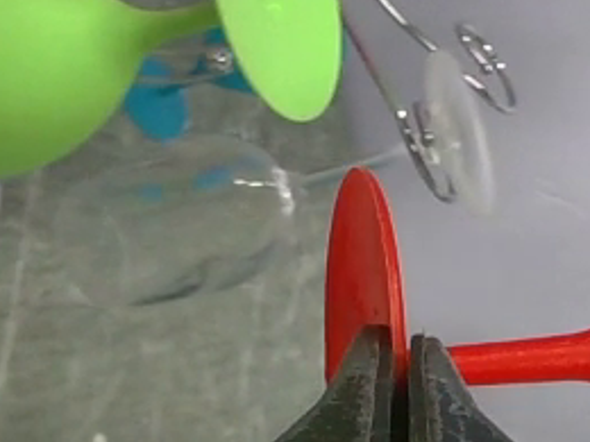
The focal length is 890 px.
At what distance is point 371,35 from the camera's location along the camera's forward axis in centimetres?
103.5

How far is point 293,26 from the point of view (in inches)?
11.22

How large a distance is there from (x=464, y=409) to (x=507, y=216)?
33.42 inches

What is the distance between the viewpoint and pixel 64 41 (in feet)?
0.946

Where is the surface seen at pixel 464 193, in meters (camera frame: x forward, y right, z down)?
(0.336, 0.065, -0.010)

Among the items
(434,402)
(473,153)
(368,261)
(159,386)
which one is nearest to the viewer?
(434,402)

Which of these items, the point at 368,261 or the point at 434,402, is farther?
the point at 368,261

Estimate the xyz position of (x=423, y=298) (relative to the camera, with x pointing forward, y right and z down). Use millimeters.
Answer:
(982, 144, 87)

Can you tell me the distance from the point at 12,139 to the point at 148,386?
37.1 centimetres

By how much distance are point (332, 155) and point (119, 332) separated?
388mm

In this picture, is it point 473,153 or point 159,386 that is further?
point 159,386

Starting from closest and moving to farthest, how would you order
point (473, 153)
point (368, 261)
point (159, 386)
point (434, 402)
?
point (434, 402) → point (368, 261) → point (473, 153) → point (159, 386)

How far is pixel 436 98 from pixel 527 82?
0.623 m

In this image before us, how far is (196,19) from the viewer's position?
0.927ft

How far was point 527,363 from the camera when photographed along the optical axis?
0.170 m

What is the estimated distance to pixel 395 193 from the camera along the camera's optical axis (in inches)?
39.67

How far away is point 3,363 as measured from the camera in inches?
21.90

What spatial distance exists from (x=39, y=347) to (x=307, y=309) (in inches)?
11.84

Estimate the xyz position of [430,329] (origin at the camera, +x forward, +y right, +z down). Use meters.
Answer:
(0.975, 0.151, 0.122)

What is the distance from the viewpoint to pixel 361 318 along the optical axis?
0.513 ft

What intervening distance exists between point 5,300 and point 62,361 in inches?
2.11

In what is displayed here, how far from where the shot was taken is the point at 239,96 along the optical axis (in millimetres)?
841
